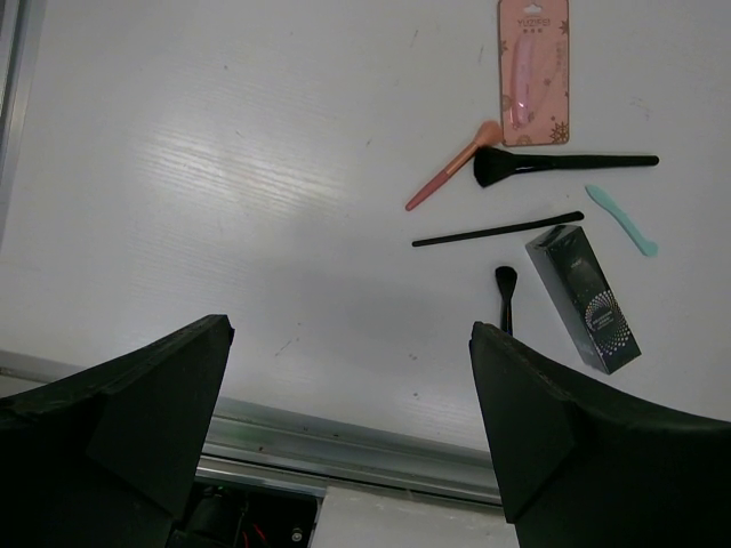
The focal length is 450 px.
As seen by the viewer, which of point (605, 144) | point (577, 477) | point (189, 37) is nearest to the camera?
point (577, 477)

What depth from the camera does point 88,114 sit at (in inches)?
15.23

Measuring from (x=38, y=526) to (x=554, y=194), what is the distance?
0.465 meters

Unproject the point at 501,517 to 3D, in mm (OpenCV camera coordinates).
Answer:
(149, 262, 485)

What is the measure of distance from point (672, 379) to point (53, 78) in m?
0.681

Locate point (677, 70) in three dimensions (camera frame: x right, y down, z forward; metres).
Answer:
(0.313, -0.208, 0.444)

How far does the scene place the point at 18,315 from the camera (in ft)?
1.323

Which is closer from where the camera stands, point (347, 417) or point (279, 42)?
point (279, 42)

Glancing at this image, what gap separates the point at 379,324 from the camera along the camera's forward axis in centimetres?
44.4

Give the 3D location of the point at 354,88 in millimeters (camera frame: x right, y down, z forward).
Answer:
(-10, -174, 410)

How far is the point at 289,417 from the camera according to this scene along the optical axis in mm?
452

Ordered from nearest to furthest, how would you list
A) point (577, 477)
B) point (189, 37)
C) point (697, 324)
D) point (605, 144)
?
1. point (577, 477)
2. point (189, 37)
3. point (605, 144)
4. point (697, 324)

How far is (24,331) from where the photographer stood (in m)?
0.406

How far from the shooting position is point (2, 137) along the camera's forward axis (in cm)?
38.2

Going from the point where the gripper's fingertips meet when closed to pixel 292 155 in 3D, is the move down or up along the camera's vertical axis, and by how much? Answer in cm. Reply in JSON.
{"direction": "up", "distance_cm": 12.9}

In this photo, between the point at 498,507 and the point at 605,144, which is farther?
the point at 498,507

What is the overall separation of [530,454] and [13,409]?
9.6cm

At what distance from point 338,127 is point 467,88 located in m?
0.128

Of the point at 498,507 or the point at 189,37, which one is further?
the point at 498,507

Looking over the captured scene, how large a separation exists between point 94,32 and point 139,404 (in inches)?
16.30

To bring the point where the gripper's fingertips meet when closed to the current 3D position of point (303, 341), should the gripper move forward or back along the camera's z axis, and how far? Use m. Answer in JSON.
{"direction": "forward", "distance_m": 0.288}

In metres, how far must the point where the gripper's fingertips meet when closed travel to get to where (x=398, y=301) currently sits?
0.296

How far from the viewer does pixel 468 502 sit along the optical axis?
0.491 m

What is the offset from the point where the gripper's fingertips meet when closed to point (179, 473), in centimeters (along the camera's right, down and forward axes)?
(-4.1, 3.3, -3.7)

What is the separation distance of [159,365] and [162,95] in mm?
368

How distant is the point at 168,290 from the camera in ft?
1.364

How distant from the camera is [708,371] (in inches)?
19.60
